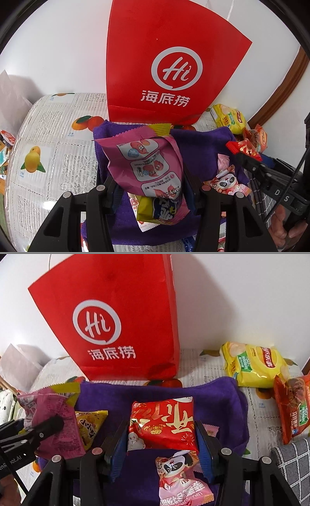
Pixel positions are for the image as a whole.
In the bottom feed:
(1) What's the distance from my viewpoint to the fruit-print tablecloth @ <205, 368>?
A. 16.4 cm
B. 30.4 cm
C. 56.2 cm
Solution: B. 30.4 cm
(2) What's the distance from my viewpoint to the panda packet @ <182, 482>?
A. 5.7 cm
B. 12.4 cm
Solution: B. 12.4 cm
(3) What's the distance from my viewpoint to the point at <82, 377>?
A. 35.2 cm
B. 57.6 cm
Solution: A. 35.2 cm
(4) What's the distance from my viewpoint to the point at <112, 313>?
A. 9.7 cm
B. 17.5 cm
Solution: B. 17.5 cm
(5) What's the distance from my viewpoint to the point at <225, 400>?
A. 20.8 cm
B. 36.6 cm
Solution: A. 20.8 cm
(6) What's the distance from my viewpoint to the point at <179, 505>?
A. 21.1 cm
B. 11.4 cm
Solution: B. 11.4 cm
